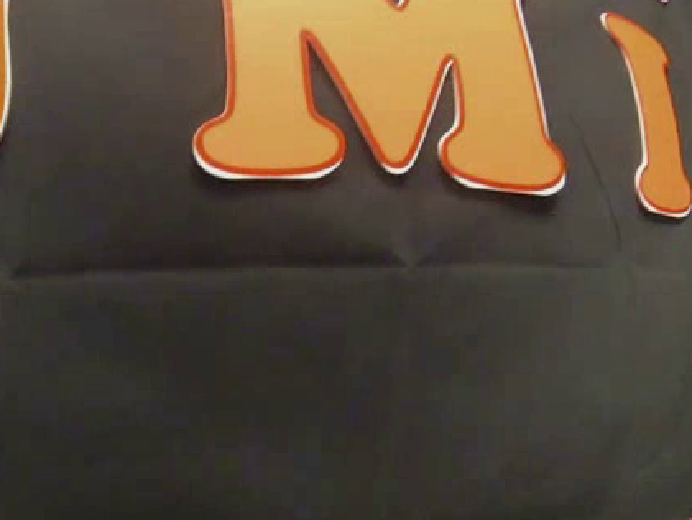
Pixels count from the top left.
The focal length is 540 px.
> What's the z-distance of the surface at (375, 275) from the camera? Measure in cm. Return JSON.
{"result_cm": 45.5}
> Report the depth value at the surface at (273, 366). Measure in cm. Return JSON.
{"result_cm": 43.2}
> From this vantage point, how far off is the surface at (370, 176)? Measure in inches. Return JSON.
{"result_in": 17.6}
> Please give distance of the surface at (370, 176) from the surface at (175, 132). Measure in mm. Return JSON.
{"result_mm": 160}
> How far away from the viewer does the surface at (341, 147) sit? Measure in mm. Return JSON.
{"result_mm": 432}
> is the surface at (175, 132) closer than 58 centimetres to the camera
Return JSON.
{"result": true}
